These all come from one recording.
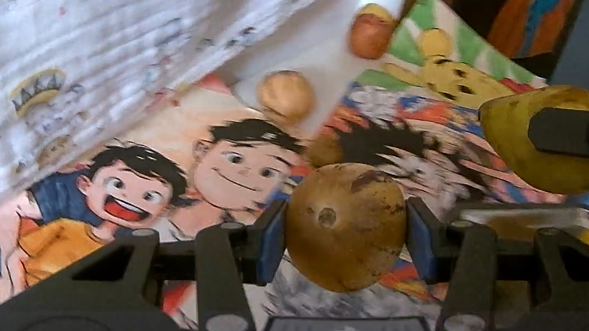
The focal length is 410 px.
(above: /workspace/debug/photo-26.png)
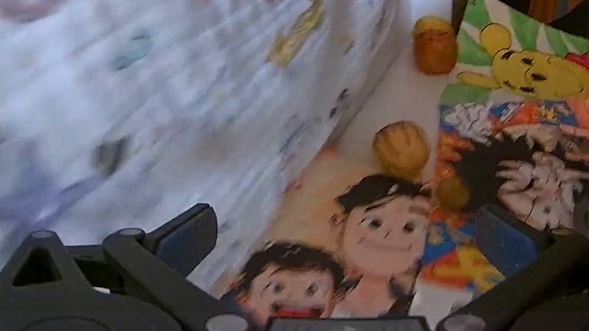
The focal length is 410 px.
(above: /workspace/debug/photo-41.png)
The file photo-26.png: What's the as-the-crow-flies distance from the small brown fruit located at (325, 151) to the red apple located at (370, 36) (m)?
0.238 m

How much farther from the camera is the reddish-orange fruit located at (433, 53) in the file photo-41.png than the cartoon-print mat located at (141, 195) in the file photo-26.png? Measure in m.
0.282 m

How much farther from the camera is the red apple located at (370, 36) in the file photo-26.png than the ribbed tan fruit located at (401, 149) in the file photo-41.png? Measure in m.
0.191 m

